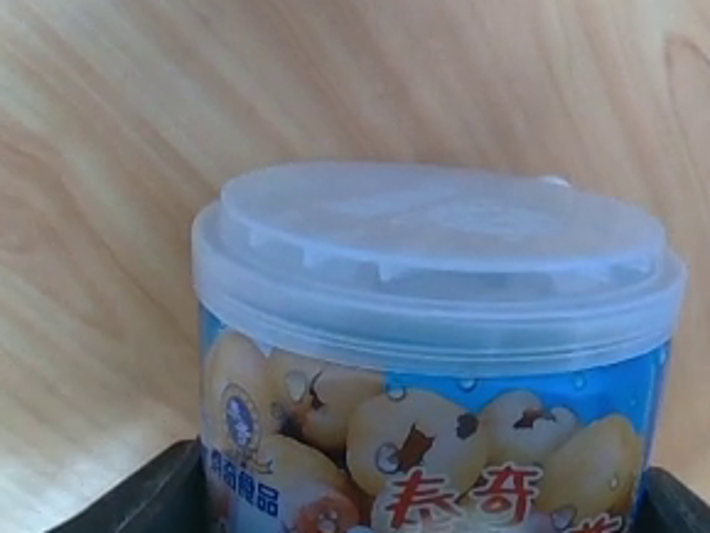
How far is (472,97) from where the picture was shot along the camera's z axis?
16.8 centimetres

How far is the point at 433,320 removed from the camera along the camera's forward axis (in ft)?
0.321

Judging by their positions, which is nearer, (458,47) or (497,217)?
(497,217)

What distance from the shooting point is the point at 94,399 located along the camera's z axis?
0.518 feet

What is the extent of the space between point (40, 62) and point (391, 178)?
0.172ft

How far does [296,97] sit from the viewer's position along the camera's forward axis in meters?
0.157

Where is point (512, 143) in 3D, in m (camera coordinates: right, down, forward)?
(0.028, -0.022, 0.173)

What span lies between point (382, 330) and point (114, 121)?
69 millimetres

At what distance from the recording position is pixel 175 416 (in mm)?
164

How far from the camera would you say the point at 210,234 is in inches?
4.72

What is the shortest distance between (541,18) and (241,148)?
0.057m

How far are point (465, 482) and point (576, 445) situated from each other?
0.044 ft

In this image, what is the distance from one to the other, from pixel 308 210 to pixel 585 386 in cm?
4.1

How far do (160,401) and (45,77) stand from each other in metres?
0.054

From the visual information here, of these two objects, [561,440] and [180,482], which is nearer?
[561,440]

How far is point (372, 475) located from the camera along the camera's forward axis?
0.103 metres

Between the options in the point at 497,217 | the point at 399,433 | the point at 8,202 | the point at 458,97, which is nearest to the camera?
the point at 399,433

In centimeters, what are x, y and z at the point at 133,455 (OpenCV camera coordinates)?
(-3.7, 3.2, 16.3)

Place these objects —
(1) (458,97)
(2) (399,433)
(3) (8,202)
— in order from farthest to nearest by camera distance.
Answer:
(1) (458,97)
(3) (8,202)
(2) (399,433)

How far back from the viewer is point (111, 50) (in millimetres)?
146

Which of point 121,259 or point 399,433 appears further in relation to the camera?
point 121,259

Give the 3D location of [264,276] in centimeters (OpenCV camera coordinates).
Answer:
(-1.0, 0.1, 10.6)

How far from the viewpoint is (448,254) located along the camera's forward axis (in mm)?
106
